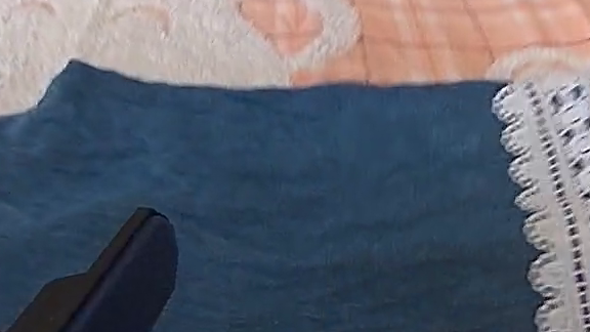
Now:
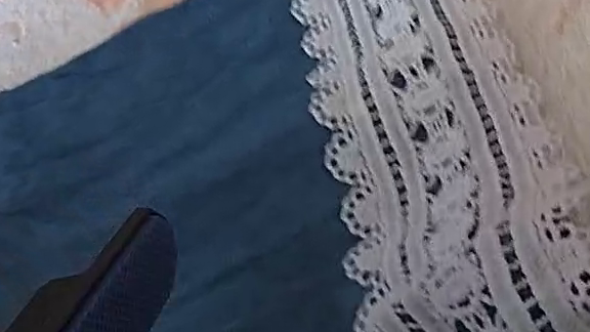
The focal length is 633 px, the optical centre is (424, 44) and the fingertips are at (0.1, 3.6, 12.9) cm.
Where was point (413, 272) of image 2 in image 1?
out of view
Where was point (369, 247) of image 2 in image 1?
out of view
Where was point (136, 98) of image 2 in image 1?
[332, 154]
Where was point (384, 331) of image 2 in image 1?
out of view
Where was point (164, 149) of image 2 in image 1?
[366, 214]
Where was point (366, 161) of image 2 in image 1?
[562, 281]
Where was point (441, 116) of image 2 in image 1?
out of view
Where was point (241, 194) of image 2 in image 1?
[446, 277]
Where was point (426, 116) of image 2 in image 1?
out of view
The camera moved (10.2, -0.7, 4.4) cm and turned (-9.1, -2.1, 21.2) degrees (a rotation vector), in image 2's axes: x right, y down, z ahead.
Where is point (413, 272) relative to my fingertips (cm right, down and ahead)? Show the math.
Match in image 1: out of view, so can't triangulate
Depth ≈ 16.6 cm
Right of the camera ≈ -0.3 cm
Down from the camera ≈ 6.3 cm
Offset = (right, down, depth) - fingertips = (-0.3, 6.3, 16.6) - (0.1, 3.6, 12.9) = (-0.4, 2.7, 3.7) cm
Between the fingers? no
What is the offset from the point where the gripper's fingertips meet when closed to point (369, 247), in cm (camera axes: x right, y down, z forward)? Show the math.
Match in image 1: out of view, so can't triangulate
Depth ≈ 17.5 cm
Right of the camera ≈ -1.6 cm
Down from the camera ≈ 5.8 cm
Offset = (right, down, depth) - fingertips = (-1.6, 5.8, 17.5) - (0.1, 3.6, 12.9) = (-1.7, 2.2, 4.6) cm
Between the fingers? no
